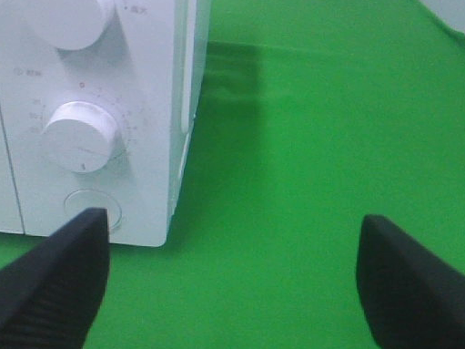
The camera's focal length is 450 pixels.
<question>How far apart sideways are the gripper tips and the round button located at (67, 0), and in what direction?</question>
<answer>7.3 cm to the left.</answer>
<question>How far must the end effector move forward until its tips are level with the round button located at (67, 0)?</question>
<answer>10.9 cm.</answer>
